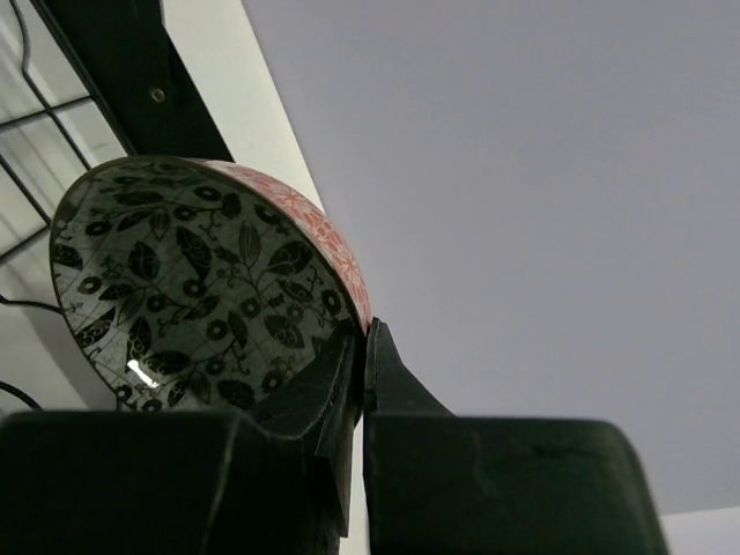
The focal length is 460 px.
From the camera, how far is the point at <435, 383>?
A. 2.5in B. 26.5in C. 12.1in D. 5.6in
B.
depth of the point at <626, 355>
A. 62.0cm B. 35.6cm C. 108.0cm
A.
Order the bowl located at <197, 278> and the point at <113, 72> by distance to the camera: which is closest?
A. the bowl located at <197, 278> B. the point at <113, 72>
A.
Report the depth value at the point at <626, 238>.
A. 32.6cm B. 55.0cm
B.
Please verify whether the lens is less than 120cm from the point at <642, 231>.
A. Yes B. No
A.
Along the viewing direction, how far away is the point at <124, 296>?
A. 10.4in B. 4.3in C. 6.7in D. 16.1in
C.
